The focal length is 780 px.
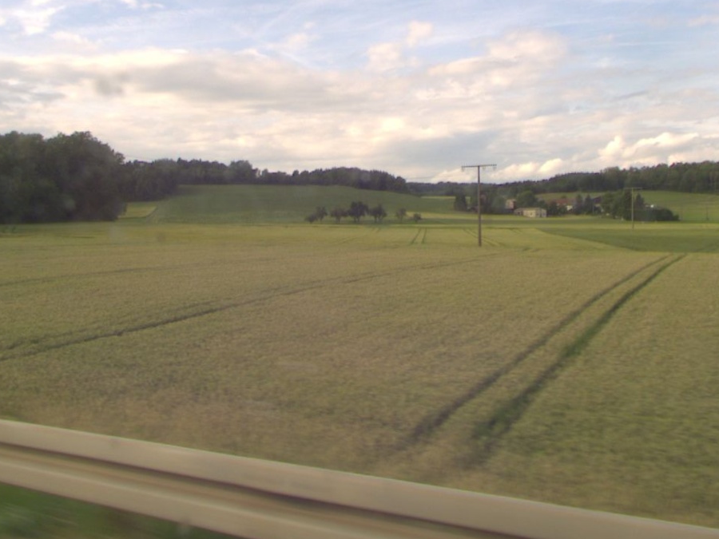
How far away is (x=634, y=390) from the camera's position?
91.1 ft

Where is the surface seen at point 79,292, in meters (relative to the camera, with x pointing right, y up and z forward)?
(-19.32, -1.53, 52.76)

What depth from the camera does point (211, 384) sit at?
28.1 meters

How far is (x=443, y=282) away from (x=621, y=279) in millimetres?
15540

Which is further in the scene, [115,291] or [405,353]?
[115,291]

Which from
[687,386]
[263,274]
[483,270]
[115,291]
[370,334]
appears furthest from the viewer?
[483,270]

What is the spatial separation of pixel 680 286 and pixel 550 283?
9129 mm

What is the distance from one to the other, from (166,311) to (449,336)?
16669 mm

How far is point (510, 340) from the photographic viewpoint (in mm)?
38198

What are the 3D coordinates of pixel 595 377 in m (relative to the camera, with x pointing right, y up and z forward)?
(8.67, -3.82, 29.91)

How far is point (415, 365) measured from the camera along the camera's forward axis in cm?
3220

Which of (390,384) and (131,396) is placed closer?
(131,396)

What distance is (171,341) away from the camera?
3620 cm

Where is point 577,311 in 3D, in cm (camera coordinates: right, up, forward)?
(1305, -243, 4843)

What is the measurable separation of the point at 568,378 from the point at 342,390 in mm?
8862

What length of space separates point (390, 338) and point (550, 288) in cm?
2443

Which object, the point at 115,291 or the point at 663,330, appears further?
the point at 115,291

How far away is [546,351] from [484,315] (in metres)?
10.4

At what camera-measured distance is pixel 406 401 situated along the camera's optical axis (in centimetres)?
2596

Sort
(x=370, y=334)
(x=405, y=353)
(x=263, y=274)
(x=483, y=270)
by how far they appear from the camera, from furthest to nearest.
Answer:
(x=483, y=270)
(x=263, y=274)
(x=370, y=334)
(x=405, y=353)

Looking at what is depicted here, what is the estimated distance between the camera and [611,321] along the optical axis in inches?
1718

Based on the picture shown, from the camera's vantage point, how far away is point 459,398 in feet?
89.6

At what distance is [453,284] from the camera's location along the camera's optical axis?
2483 inches
